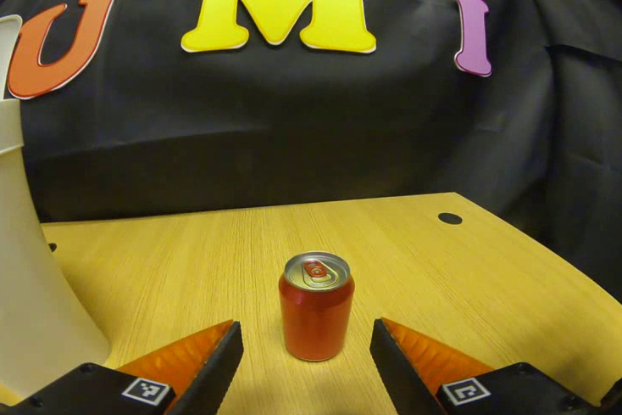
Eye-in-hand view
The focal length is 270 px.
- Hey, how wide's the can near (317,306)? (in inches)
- approximately 2.2 inches
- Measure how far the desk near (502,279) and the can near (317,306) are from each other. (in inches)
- approximately 13.0 inches
